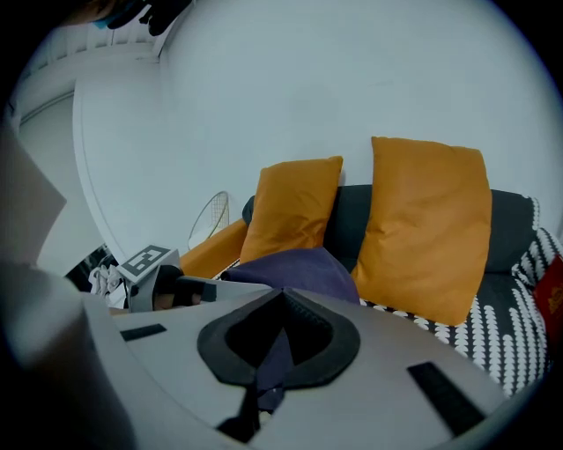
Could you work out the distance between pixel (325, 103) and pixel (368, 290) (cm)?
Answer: approx. 67.4 centimetres
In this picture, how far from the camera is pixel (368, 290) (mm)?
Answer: approx. 308 millimetres
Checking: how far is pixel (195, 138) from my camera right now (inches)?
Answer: approx. 35.4 inches
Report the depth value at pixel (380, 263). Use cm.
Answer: approx. 29.5 centimetres
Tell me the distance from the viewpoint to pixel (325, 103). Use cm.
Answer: approx. 40.1 centimetres
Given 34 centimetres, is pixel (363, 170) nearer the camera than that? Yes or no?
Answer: no
